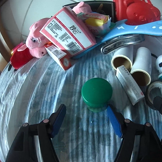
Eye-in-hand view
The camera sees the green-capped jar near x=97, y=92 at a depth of 0.091m.
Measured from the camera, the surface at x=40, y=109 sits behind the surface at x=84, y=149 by 0.053m.
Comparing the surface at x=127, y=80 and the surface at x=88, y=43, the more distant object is the surface at x=88, y=43.
